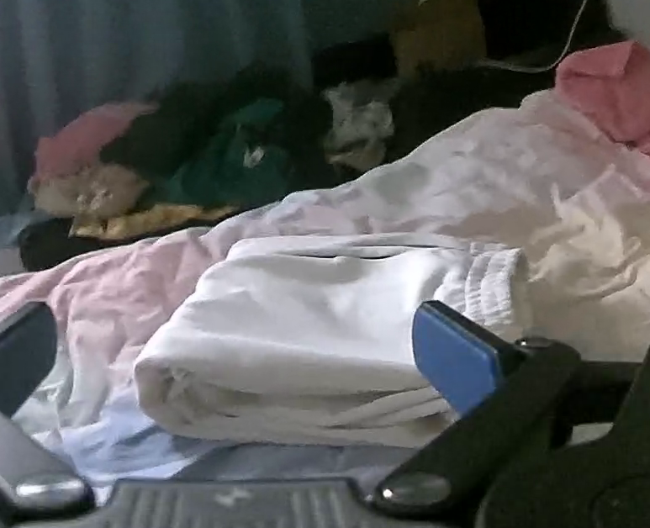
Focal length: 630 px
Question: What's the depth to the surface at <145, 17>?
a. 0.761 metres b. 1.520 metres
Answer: b

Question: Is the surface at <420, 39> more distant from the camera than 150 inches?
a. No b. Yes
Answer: a

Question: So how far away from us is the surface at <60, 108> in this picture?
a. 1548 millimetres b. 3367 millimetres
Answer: a

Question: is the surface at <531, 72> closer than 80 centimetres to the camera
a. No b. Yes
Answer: a

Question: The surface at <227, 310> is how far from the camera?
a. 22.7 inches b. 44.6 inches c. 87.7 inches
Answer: a

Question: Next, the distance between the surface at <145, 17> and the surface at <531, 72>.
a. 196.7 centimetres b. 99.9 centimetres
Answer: b

